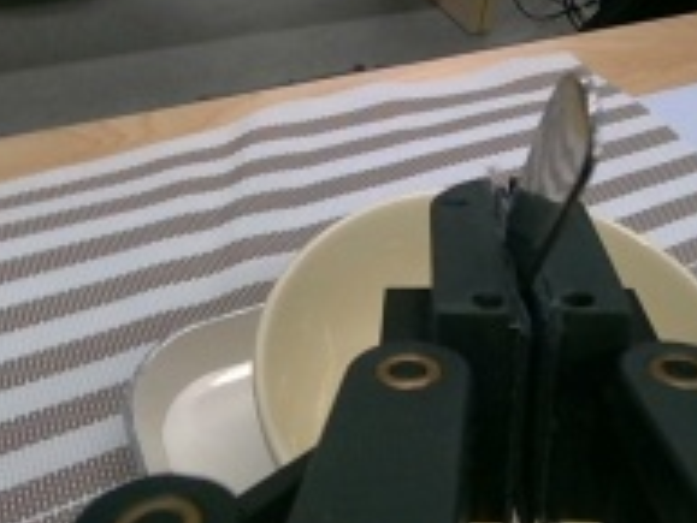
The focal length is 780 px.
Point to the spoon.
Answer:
(557, 156)

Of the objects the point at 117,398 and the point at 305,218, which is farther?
the point at 305,218

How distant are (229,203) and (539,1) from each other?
158.9 cm

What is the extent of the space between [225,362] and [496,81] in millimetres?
224

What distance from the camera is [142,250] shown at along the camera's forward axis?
29.4cm

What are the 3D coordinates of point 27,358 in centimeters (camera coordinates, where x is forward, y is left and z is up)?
(25.8, 10.0, -3.0)

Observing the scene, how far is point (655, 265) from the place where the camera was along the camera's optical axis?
209mm

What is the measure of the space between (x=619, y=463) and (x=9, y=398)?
21.8 centimetres

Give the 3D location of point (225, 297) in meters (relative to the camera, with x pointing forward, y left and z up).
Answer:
(0.279, 0.042, -0.012)

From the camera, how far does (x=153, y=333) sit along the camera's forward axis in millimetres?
267

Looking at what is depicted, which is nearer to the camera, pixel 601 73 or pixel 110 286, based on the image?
pixel 110 286

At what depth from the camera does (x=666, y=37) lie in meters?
0.48

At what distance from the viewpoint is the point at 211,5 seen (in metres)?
1.64

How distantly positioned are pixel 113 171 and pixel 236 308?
99 mm

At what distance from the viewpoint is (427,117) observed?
0.37 m

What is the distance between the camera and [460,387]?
0.07 meters

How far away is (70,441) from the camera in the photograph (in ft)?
0.78

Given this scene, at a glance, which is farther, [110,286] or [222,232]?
[222,232]
